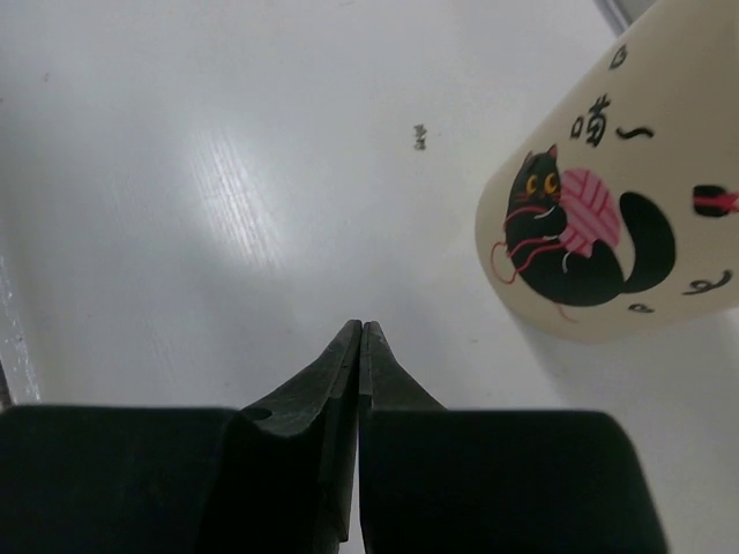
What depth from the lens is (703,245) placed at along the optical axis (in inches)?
9.18

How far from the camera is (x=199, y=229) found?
37.8 cm

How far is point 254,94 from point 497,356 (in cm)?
33.0

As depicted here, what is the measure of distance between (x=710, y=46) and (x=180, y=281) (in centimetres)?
36.3

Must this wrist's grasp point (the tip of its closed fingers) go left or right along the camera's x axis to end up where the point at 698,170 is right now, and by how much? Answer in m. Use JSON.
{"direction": "right", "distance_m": 0.157}

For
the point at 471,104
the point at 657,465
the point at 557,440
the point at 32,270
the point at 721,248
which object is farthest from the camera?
the point at 471,104

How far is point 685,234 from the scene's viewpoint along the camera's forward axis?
0.777 ft

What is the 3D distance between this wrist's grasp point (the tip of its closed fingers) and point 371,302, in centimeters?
24.3

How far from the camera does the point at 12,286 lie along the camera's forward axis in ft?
1.101

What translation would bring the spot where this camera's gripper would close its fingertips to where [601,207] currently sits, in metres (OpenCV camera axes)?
(0.140, -0.060, 0.124)

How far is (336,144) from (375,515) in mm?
425

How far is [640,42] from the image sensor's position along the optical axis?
242 millimetres

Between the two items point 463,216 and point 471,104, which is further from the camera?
point 471,104

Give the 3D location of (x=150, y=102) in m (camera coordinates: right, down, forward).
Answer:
(-0.205, -0.153, 0.401)

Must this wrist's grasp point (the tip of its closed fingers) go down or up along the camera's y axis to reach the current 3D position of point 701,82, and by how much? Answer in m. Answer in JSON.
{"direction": "up", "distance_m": 0.105}

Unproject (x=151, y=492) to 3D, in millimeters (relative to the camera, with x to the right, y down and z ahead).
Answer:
(-15, 15, 30)

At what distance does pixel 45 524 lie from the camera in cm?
2.9

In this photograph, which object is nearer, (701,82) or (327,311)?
(701,82)

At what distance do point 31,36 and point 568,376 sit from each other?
0.567 metres

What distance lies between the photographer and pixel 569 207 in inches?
11.69

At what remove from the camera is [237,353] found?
0.357 m

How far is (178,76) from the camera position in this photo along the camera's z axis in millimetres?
414

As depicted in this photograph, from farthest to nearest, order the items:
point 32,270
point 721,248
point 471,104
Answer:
point 471,104 → point 32,270 → point 721,248

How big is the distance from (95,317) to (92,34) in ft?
0.870

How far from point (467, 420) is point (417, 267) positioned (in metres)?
0.379

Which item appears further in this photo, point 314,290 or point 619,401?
point 619,401

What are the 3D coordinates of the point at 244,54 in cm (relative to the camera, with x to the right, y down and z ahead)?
(-13.1, -21.2, 43.6)
